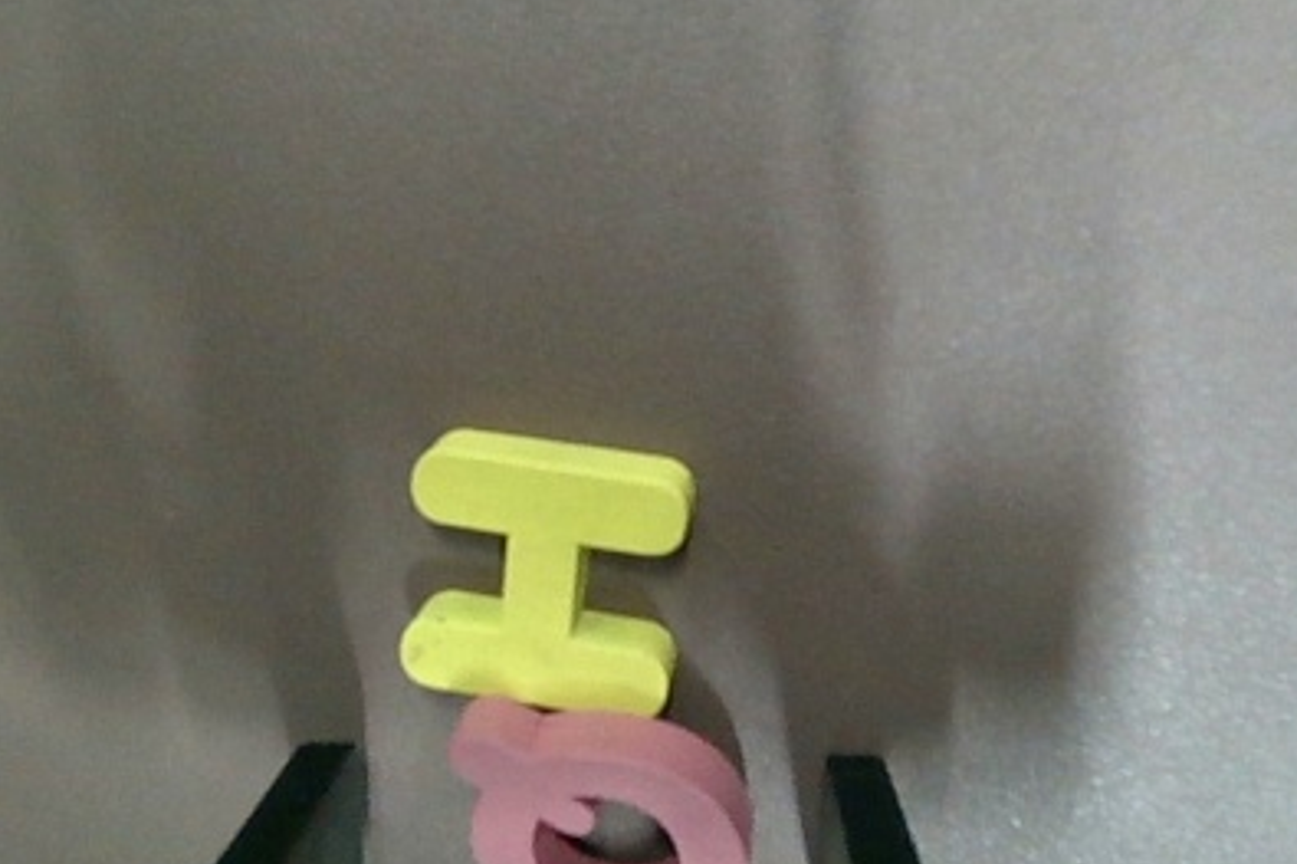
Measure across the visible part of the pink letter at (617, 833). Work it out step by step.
True size: about 3.0 cm
Endpoints: (475, 814), (745, 850)
Size in pixels = sqrt((745 - 475)^2 + (850 - 814)^2) = 272 px
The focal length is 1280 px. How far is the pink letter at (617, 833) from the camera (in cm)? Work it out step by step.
Depth = focal length * true size / size in pixels = 1280 * 3.0 / 272 = 14.1 cm
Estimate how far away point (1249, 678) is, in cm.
14.2
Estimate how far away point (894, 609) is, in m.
0.146
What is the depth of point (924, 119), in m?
0.135
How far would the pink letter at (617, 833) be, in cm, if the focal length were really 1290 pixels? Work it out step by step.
Depth = focal length * true size / size in pixels = 1290 * 3.0 / 272 = 14.2 cm
